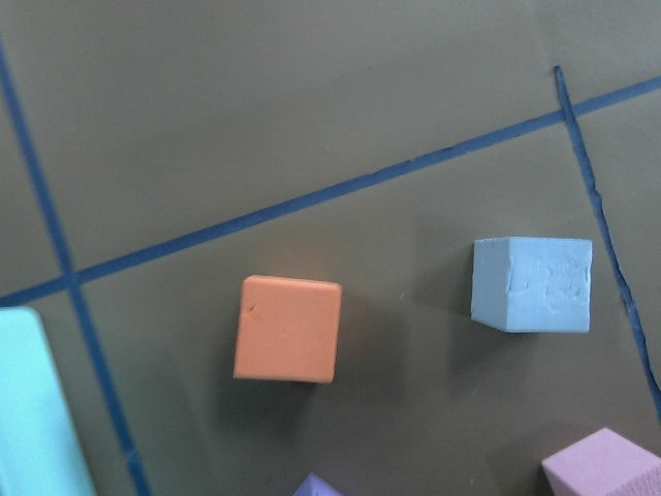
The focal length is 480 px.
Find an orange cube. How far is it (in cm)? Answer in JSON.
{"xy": [290, 315], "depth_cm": 26.4}
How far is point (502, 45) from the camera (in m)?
0.30
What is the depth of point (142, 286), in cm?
29.4
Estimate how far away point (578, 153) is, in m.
0.31
